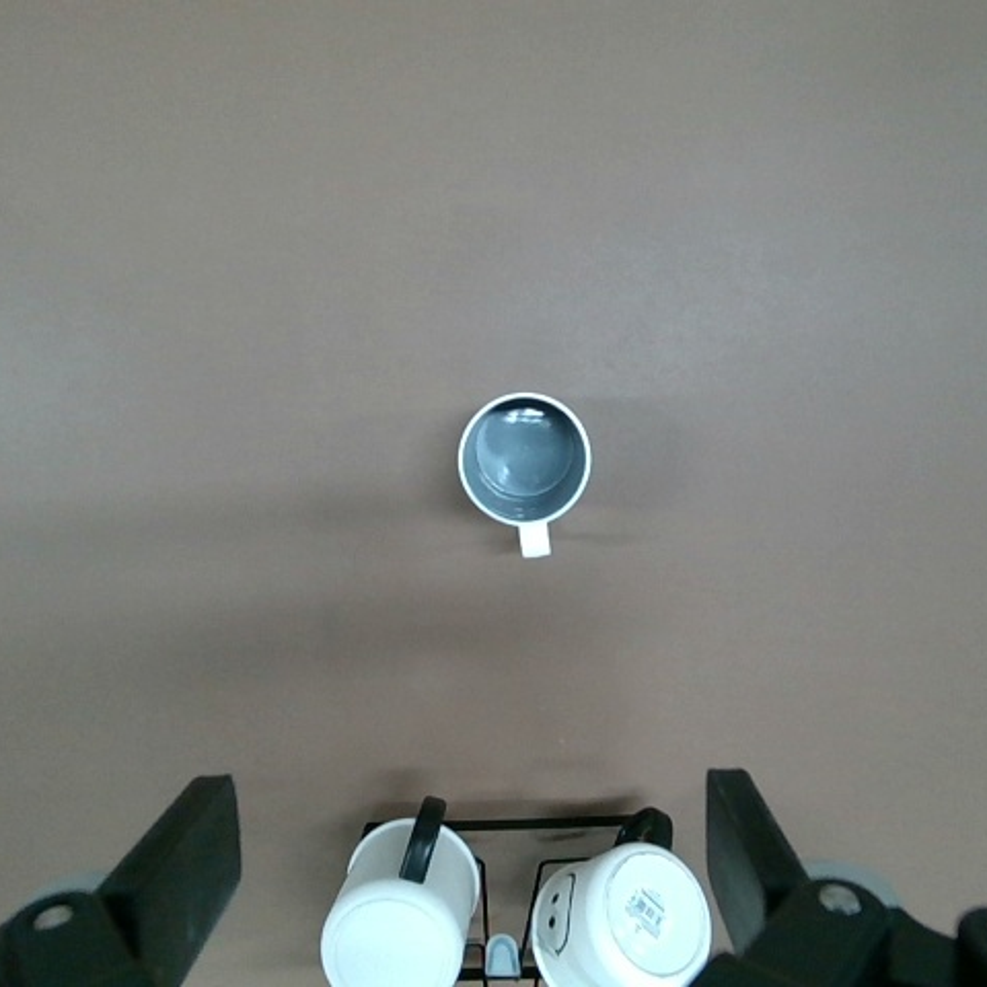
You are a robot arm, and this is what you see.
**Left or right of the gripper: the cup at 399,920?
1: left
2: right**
1: left

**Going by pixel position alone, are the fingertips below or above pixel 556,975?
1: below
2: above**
2: above

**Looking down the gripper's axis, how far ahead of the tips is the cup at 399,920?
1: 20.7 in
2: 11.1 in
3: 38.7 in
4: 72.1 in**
2: 11.1 in

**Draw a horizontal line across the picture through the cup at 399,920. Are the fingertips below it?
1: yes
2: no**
2: no

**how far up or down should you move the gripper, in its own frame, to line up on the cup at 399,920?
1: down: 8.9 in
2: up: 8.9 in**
1: down: 8.9 in

